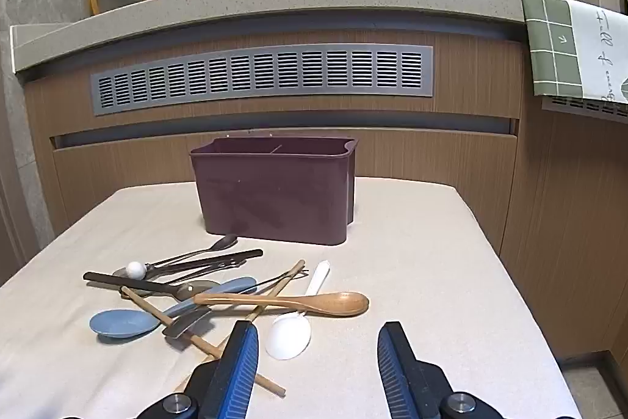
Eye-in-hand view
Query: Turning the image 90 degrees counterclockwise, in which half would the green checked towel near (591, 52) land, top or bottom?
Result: top
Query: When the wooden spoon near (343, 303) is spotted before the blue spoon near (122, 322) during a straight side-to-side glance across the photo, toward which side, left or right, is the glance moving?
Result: left
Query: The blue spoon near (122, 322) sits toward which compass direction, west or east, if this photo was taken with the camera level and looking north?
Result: west
